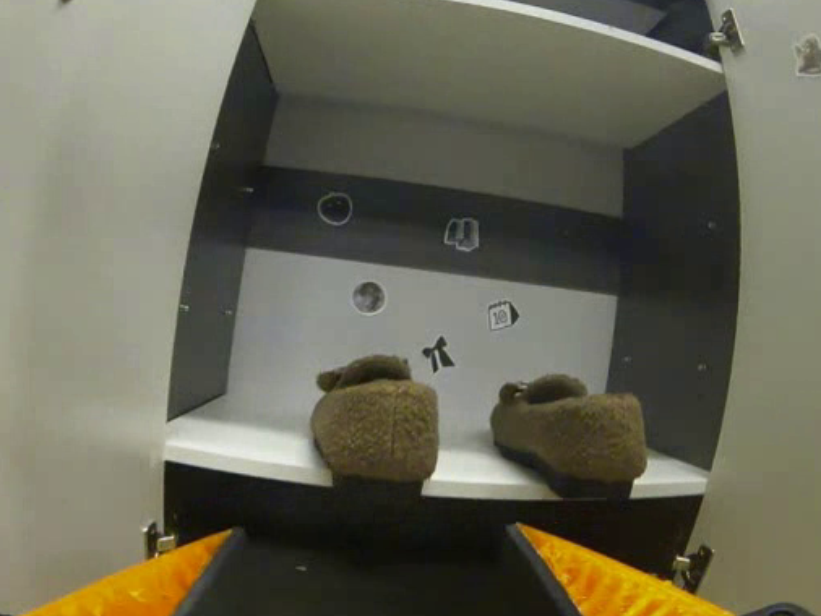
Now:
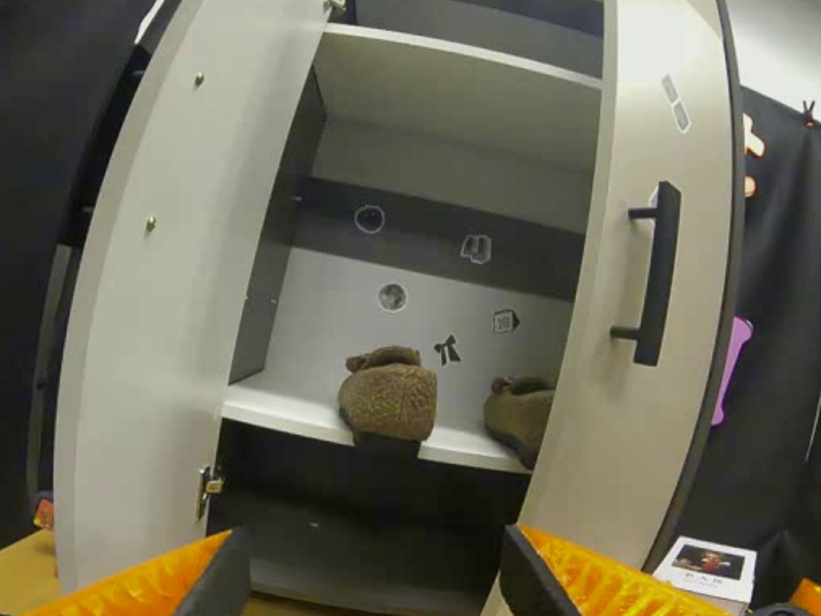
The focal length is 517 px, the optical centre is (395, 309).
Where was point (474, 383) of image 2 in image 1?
[478, 392]
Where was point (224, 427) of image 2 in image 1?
[169, 473]
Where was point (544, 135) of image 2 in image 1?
[529, 96]
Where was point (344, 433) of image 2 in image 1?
[322, 473]
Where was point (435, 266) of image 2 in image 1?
[417, 258]
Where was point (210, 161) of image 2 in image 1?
[96, 113]
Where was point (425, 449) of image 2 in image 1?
[431, 485]
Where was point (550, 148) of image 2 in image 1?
[538, 113]
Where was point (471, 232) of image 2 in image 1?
[454, 216]
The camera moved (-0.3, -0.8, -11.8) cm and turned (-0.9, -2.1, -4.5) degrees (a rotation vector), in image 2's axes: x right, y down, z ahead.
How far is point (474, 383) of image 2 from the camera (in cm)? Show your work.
Same point in image 1: (478, 392)
Lens distortion: too large to triangulate
Depth by eye ≈ 79.8 cm
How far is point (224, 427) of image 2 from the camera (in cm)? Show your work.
Same point in image 1: (169, 473)
Lens distortion: too large to triangulate
Depth by eye ≈ 50.9 cm
